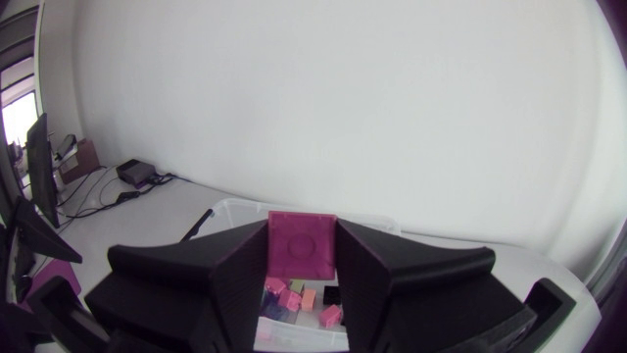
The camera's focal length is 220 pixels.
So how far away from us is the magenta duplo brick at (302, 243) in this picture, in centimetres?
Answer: 9.6 centimetres
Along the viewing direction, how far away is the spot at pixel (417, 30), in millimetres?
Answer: 329 millimetres
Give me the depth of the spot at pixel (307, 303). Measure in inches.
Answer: 12.7 inches
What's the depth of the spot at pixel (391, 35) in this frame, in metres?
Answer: 0.355 metres
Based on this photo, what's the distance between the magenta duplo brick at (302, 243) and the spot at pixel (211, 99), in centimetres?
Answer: 59.8 centimetres
